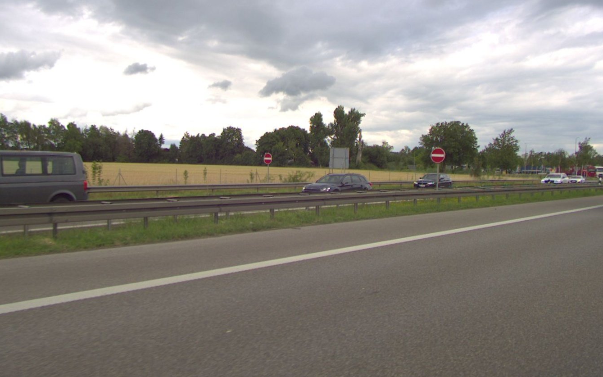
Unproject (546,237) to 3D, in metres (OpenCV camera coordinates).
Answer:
(5.60, 1.08, 11.21)

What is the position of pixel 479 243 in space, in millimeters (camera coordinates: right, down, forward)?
(3713, 1096, 10045)

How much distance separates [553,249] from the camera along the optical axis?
9486 mm

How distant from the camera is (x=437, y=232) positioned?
11564 mm

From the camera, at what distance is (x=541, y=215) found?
54.8 feet

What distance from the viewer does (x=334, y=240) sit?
381 inches

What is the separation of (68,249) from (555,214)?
1627cm

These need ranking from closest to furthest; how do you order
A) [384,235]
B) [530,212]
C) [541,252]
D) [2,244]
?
1. [2,244]
2. [541,252]
3. [384,235]
4. [530,212]

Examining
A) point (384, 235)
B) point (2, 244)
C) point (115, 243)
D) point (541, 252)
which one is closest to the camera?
point (2, 244)

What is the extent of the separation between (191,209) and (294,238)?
2.49 m

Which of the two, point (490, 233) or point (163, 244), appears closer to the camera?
point (163, 244)

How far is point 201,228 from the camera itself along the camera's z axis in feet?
33.4

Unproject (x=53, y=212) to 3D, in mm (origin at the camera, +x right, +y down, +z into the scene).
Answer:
(-4653, 445, 7934)

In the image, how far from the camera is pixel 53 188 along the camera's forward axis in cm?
1198

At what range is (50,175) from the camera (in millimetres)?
11885

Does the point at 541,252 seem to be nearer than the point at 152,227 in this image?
Yes

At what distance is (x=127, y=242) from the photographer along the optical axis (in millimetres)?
8542

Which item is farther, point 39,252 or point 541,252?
point 541,252

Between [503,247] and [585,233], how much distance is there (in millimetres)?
4173

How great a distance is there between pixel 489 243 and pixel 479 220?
4738 millimetres

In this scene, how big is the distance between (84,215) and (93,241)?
57 centimetres

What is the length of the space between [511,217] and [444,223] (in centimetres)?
349

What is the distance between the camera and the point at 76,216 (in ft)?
26.9
